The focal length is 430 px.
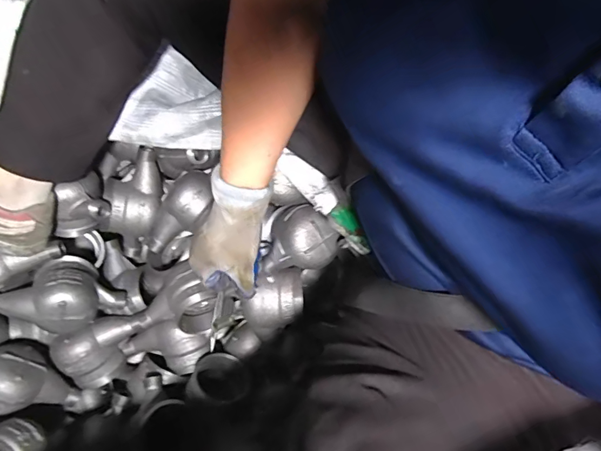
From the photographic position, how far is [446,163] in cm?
20.3

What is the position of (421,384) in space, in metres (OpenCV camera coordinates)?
(0.086, 0.113, 0.305)

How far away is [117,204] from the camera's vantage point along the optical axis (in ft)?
1.910

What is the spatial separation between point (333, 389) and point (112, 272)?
434 mm

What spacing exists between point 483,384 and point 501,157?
7.74 inches

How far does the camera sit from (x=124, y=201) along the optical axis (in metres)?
0.587

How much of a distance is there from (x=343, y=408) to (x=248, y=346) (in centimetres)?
32.9

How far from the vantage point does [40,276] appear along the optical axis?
1.889ft

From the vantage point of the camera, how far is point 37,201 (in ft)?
1.669

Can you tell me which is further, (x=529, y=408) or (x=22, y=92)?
(x=22, y=92)

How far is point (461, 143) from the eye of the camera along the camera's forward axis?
0.636 ft

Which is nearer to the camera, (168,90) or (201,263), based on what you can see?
(201,263)

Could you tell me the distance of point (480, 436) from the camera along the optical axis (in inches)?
11.52

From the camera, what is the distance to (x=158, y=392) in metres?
0.567

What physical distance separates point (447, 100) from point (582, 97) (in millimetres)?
53

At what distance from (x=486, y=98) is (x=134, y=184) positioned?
1.724 ft

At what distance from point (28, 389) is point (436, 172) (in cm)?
55.8

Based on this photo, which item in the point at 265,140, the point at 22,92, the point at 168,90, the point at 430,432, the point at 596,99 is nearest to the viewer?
the point at 596,99

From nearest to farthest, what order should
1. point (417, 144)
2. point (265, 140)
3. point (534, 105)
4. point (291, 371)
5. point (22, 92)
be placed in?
point (534, 105), point (417, 144), point (265, 140), point (22, 92), point (291, 371)

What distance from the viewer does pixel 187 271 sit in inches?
22.15

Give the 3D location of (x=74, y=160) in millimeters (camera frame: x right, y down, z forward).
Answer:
(-261, -75, 494)

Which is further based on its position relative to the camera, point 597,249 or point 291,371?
point 291,371

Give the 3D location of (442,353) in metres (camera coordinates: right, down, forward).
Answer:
(0.105, 0.095, 0.317)
